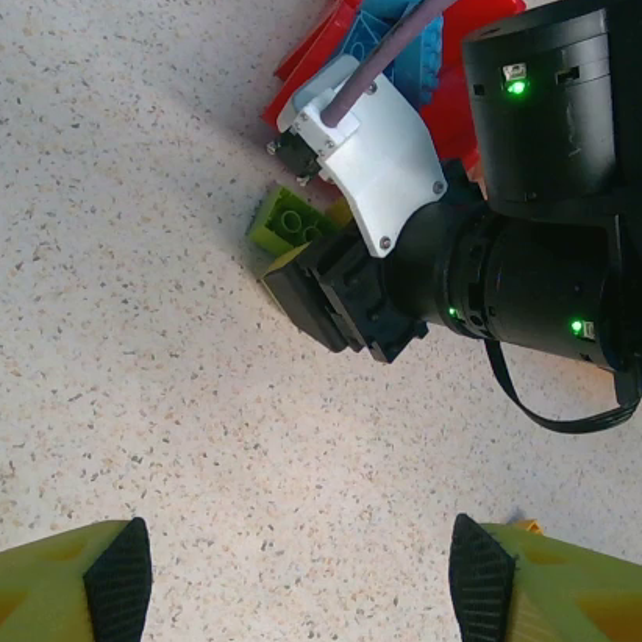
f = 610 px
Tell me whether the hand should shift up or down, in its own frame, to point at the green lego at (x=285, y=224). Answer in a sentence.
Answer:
For pointing at the green lego at (x=285, y=224), the required vertical shift in the gripper's frame is down.
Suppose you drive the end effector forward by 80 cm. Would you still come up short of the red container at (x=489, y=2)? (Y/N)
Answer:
N
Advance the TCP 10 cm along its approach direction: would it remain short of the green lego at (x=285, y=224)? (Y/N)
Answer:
Y
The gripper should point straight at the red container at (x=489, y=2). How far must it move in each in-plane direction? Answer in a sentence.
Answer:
To face the red container at (x=489, y=2) head-on, the hand should translate 12.6 cm to the right and 8.4 cm up.
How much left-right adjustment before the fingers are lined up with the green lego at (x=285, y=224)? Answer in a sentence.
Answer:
Measured left/right from the fingertips, the green lego at (x=285, y=224) sits 1.1 cm to the left.
